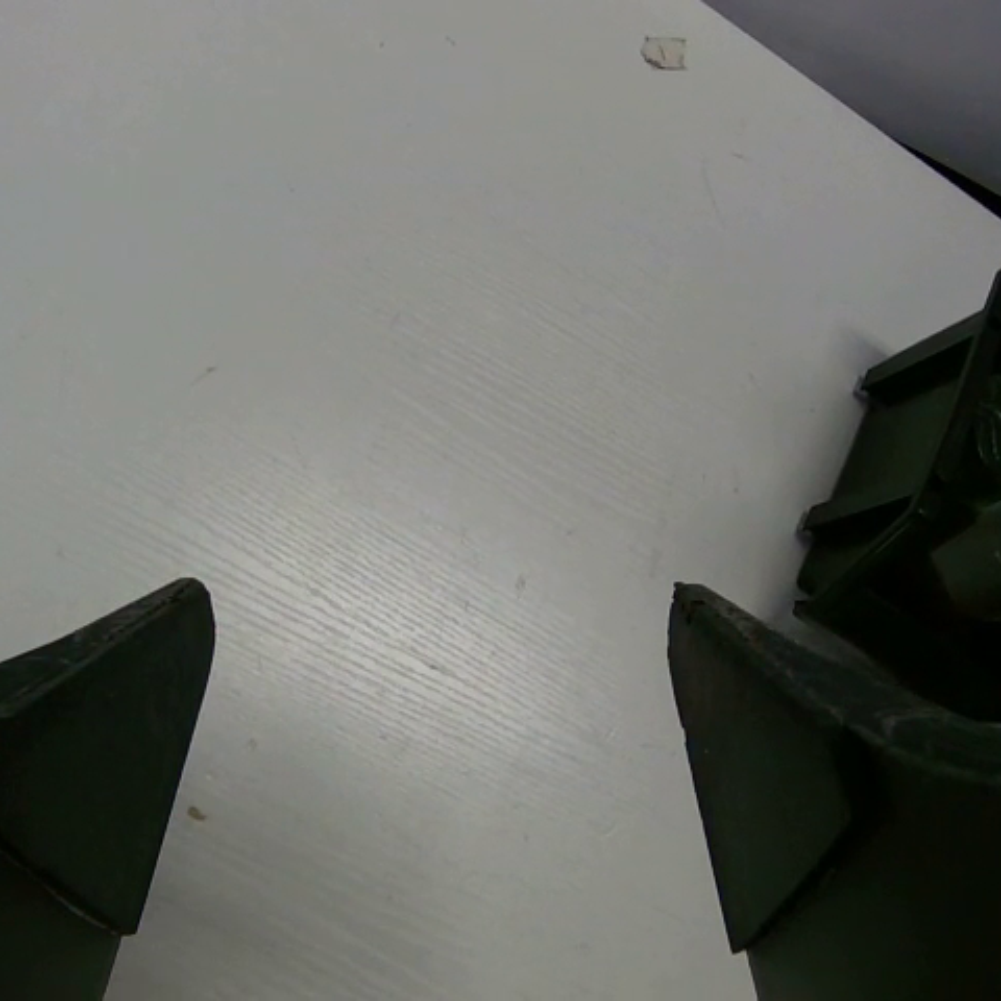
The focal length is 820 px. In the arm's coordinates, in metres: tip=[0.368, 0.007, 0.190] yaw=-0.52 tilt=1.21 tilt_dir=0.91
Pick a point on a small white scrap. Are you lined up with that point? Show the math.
Small white scrap: pixel (664, 53)
Spot straight below the gripper: (301, 683)
Error right in the image: about 0.172 m
Error up in the image: about 0.341 m
Image right, in the arm's axes = (cos(yaw), sin(yaw)) = (cos(-0.52), sin(-0.52)) = (0.868, -0.497)
Image up, in the arm's axes = (-sin(yaw), cos(yaw)) = (0.497, 0.868)
Move = error right * image right + error up * image up = 0.172 * (0.868, -0.497) + 0.341 * (0.497, 0.868) = (0.319, 0.211) m
New position = tip + move = (0.368, 0.007) + (0.319, 0.211) = (0.687, 0.218) m
Distance to move = sqrt(0.319^2 + 0.211^2) = 0.382 m
Lined up (within 0.02 m)? 0.382 >= 0.02, so no
